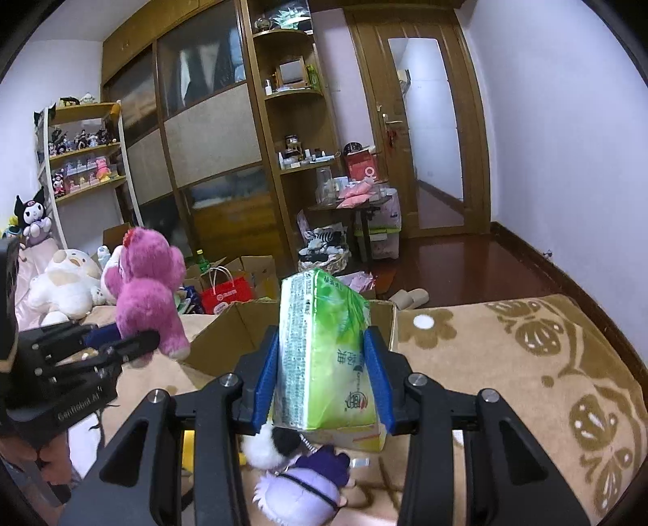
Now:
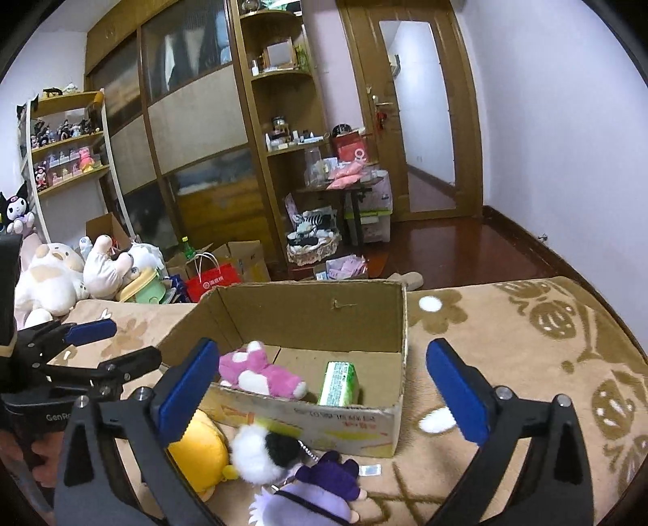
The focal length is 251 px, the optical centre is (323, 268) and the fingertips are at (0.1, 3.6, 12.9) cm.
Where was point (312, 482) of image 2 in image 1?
[308, 467]
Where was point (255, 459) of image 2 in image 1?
[262, 448]
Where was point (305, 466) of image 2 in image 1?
[304, 456]
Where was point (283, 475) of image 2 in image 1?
[284, 462]
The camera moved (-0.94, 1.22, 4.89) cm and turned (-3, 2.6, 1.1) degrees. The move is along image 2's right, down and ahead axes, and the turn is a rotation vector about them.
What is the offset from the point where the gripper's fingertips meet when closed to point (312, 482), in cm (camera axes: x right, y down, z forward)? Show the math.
Match in image 1: (308, 467)
Lens distortion: too large to triangulate
Depth ≈ 14.9 cm
Right of the camera ≈ -0.9 cm
Down from the camera ≈ 17.5 cm
From the fingertips = (right, down, depth) - fingertips = (-0.9, 17.5, 14.9) - (0.1, 3.6, 12.9) = (-1.0, 13.9, 2.0) cm
Would the fingertips close on that exact spot? no
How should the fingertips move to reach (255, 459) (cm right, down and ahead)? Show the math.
Match in image 1: (262, 448)
Lens distortion: too large to triangulate
Depth ≈ 16.0 cm
Right of the camera ≈ -5.7 cm
Down from the camera ≈ 16.1 cm
From the fingertips = (right, down, depth) - fingertips = (-5.7, 16.1, 16.0) - (0.1, 3.6, 12.9) = (-5.8, 12.5, 3.1) cm
Would the fingertips close on that exact spot? no
